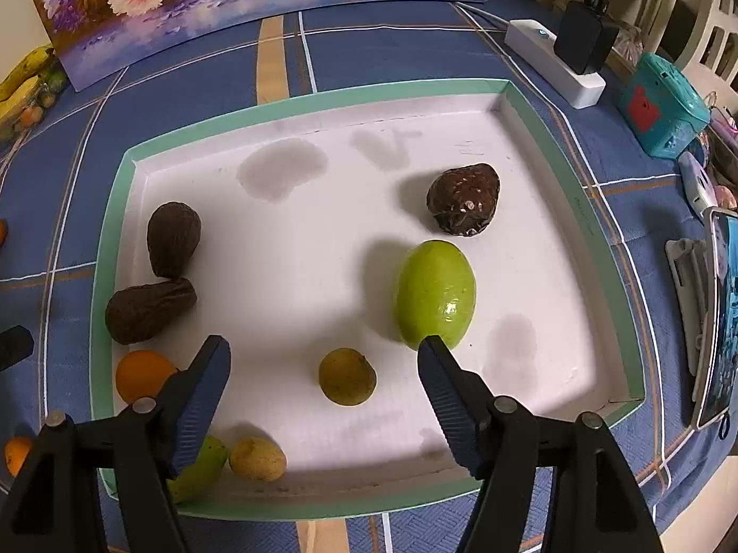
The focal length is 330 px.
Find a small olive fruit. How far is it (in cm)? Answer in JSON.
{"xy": [347, 377], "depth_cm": 13.1}
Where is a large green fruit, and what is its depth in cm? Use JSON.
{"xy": [435, 294], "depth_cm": 12.7}
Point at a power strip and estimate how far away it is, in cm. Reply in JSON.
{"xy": [553, 62], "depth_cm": 20.5}
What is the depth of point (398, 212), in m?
0.18
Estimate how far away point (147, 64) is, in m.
0.31
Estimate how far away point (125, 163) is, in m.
0.20
